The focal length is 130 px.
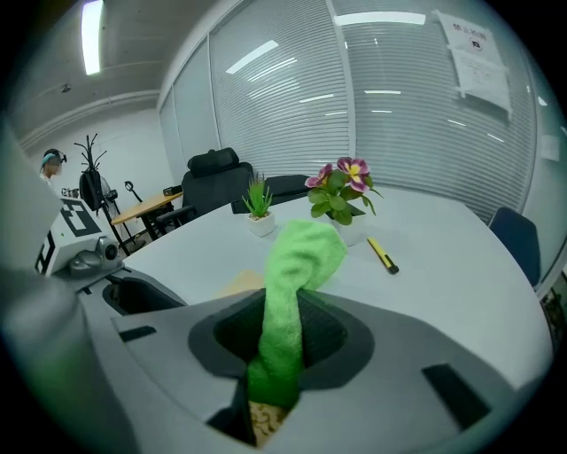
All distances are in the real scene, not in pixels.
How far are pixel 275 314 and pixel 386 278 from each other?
170mm

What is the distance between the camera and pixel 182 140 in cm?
144.7

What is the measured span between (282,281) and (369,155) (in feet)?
2.372

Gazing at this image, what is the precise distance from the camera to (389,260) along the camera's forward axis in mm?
174

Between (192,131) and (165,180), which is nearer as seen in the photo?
(192,131)

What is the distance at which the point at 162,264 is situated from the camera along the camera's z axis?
0.238 meters

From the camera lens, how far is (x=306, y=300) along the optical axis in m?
0.088

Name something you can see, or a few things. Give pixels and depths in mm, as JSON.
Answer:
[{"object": "green cloth", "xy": [297, 285], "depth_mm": 103}]

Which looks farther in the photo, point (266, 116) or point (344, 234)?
point (266, 116)

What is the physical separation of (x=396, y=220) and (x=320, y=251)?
31.2 cm

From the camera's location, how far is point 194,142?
4.231ft

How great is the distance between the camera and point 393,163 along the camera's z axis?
1.621 feet

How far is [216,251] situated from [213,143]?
1.303 metres

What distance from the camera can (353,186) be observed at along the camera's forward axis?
16.1 centimetres

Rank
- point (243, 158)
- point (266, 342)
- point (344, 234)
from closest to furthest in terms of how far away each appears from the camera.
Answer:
point (266, 342) → point (344, 234) → point (243, 158)

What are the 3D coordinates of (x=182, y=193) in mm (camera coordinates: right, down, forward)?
(-1131, -349, 1270)

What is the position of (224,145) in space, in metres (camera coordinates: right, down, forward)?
(-0.527, -0.710, 1.045)

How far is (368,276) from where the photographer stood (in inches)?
6.73
